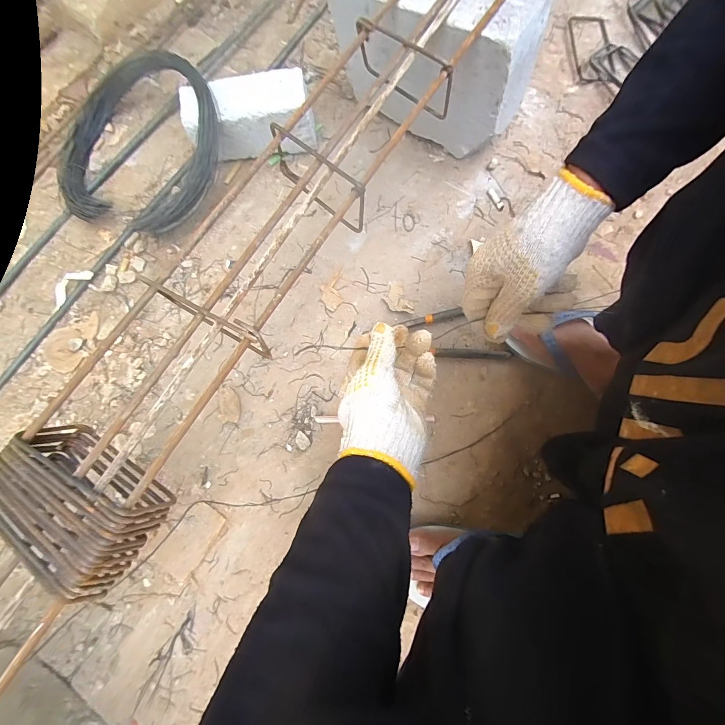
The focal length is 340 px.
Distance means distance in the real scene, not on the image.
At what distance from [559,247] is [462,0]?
0.39 meters

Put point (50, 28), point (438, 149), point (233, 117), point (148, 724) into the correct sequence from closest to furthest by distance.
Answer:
point (148, 724) → point (233, 117) → point (438, 149) → point (50, 28)

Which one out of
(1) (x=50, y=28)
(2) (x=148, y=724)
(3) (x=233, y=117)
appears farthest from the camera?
(1) (x=50, y=28)

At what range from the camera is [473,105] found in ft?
1.61

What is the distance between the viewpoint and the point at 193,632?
449 millimetres

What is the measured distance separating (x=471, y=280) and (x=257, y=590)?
473 mm

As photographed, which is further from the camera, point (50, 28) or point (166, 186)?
point (50, 28)

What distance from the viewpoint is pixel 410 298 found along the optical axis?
1.808ft

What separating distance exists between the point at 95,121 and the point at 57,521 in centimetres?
70.3

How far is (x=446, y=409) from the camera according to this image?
50.8cm

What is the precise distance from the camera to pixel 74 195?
1.850ft

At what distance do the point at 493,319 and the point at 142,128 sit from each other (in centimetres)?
70.9

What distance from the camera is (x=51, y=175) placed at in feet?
2.00

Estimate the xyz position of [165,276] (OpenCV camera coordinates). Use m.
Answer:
(-0.336, -0.146, 0.583)

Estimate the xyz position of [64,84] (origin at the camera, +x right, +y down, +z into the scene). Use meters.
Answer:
(-0.571, -0.532, 0.655)

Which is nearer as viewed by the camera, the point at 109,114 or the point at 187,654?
the point at 187,654

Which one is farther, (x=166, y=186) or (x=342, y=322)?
(x=166, y=186)

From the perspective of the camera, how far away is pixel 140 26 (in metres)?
0.68

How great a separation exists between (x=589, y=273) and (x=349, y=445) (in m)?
0.51

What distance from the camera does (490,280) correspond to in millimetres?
297

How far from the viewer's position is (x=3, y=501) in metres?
0.29

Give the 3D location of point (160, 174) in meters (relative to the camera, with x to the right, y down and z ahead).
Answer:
(-0.359, -0.335, 0.608)

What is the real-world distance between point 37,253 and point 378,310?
0.59m
